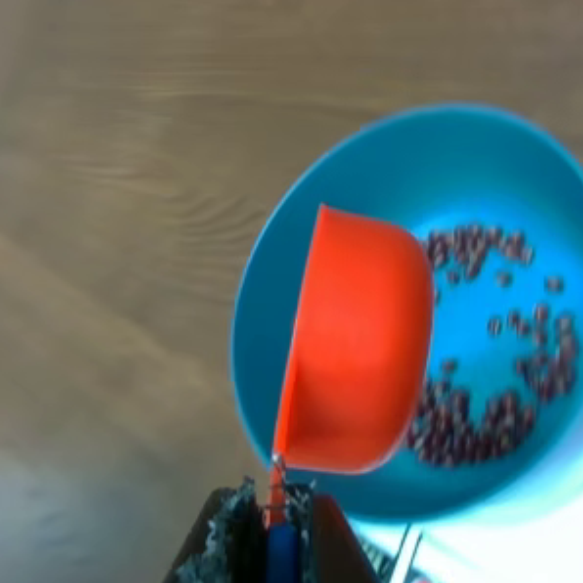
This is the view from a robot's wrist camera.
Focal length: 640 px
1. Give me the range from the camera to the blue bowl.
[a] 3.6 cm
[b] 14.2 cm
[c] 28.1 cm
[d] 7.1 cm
c
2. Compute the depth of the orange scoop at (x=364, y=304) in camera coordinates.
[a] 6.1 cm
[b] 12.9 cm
b
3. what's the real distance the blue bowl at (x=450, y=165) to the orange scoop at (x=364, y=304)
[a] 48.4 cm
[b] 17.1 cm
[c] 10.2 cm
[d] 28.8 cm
b
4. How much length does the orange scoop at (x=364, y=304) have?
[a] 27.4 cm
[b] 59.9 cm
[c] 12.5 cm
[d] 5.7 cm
d
